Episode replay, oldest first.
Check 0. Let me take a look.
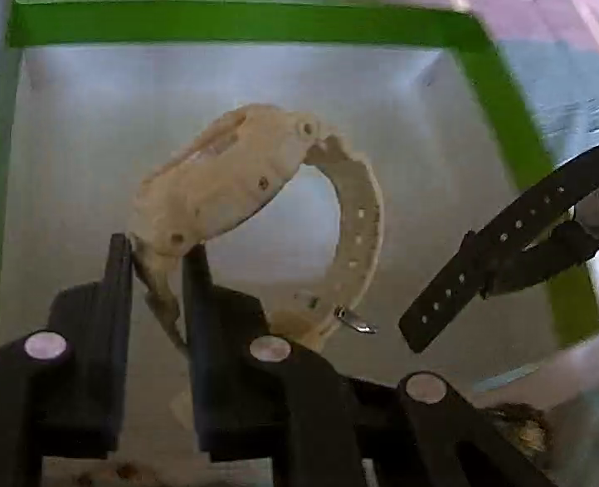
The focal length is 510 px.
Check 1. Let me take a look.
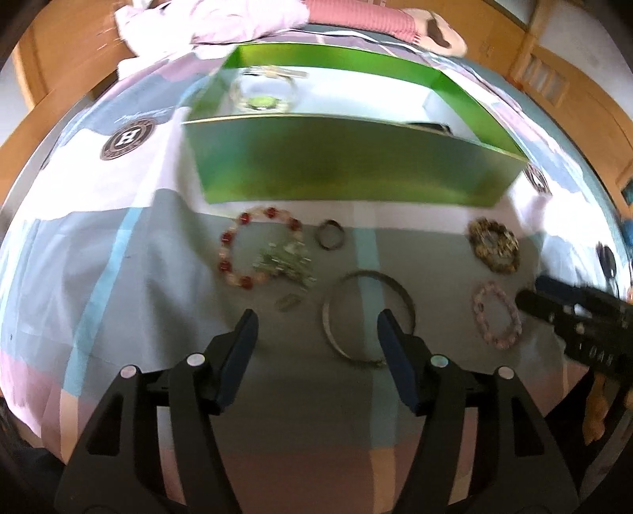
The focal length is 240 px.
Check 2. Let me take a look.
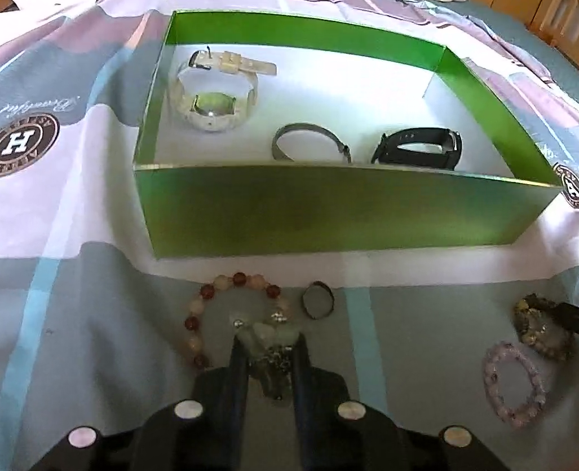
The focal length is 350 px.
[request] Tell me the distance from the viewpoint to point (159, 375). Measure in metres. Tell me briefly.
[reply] Roughly 0.143 m from the viewpoint.
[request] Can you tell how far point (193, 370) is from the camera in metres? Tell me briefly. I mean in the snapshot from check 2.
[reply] Approximately 0.153 m.
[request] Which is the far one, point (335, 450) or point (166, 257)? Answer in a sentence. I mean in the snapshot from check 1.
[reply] Point (166, 257) lies farther out.
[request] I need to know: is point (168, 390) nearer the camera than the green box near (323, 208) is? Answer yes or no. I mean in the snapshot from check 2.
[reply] Yes
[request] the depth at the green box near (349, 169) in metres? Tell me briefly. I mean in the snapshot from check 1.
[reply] Roughly 0.152 m.
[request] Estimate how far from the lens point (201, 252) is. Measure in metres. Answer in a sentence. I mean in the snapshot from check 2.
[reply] That's 0.185 m.
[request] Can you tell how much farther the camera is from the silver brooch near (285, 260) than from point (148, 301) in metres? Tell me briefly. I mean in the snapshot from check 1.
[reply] Looks like 0.038 m.
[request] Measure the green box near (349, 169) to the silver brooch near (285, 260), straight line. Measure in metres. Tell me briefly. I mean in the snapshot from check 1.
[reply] Estimated: 0.071 m.
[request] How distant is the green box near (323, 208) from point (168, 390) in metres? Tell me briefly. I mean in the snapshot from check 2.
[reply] approx 0.114 m
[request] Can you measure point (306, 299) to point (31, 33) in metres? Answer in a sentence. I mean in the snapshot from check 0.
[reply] It's about 0.193 m.
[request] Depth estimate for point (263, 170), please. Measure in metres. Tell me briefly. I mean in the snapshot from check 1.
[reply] About 0.145 m.
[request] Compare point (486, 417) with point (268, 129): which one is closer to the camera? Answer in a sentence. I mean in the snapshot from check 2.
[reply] The nearer one is point (486, 417).
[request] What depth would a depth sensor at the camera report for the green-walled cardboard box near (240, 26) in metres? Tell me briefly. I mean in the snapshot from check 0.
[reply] 0.247 m.
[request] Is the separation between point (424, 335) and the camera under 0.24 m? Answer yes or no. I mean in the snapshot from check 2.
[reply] Yes
